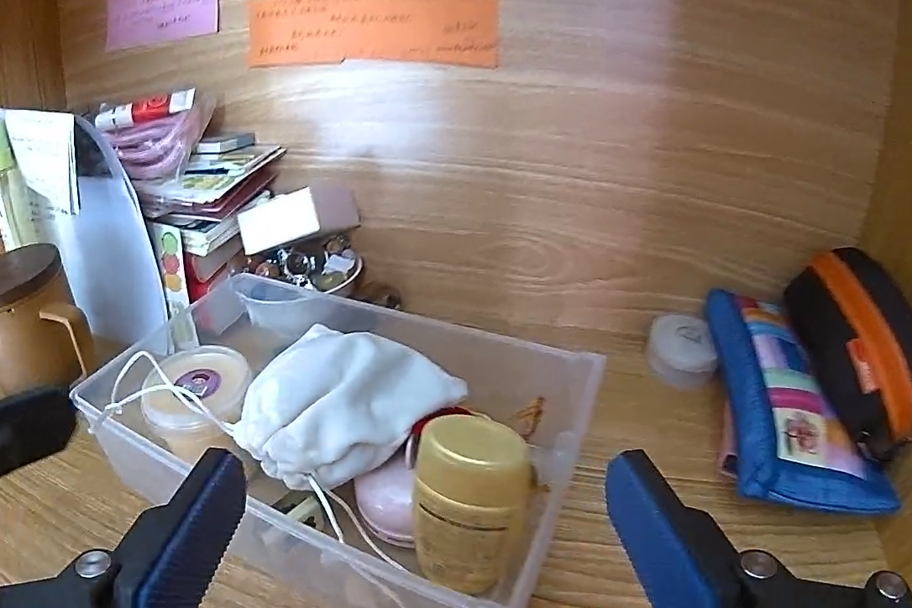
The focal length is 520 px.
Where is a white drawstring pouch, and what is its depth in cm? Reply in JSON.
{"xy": [348, 404], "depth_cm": 23.2}
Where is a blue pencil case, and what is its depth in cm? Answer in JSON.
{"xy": [785, 420], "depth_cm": 24.2}
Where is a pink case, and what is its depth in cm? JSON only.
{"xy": [383, 502], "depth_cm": 23.9}
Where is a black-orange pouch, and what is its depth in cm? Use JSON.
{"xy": [860, 337], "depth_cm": 22.6}
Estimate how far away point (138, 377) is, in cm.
28.3
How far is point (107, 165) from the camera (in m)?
0.313
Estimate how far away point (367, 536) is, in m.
0.264
